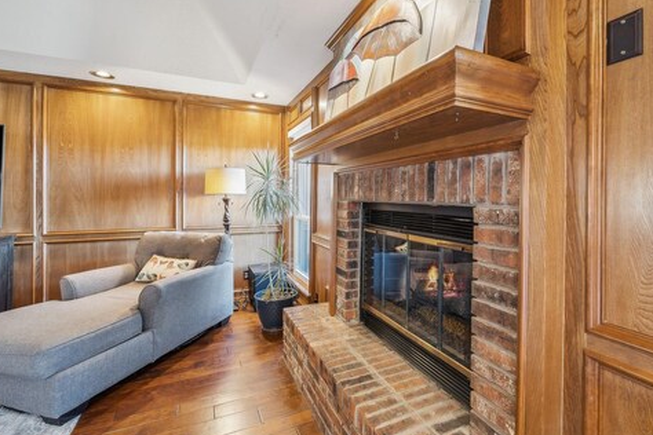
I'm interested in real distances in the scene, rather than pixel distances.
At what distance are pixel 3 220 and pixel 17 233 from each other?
0.15m

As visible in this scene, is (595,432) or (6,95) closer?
(595,432)

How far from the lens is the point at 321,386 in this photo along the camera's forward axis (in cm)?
172

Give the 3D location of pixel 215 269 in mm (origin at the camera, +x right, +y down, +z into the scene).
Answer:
(-956, 440, 2961)

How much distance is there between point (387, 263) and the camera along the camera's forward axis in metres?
1.93

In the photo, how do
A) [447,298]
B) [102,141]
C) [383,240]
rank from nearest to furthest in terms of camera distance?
[447,298] → [383,240] → [102,141]

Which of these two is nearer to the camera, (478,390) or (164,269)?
(478,390)

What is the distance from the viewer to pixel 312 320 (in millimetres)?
2200

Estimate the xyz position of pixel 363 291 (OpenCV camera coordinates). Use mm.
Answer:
(254, 471, 2096)

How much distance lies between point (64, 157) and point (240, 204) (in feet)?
5.65

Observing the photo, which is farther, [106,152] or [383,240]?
[106,152]

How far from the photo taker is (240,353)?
8.86 feet

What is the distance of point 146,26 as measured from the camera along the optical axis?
2792mm

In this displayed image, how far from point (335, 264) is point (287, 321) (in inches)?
20.3

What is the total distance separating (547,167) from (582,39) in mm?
352

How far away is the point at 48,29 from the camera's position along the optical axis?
105 inches

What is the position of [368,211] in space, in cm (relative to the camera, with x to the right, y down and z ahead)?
(29, -5, 204)

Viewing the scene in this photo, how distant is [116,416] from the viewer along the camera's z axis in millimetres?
2012

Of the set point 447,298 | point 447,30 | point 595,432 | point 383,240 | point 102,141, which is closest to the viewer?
point 595,432

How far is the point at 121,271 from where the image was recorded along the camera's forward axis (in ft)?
10.2

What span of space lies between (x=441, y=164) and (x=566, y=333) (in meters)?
0.70

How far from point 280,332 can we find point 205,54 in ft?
8.79

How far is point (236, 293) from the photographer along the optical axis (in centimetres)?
396
